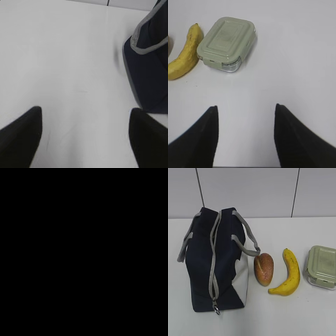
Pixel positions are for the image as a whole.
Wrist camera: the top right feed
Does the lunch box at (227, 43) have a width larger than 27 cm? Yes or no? no
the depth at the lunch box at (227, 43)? 40.5 cm
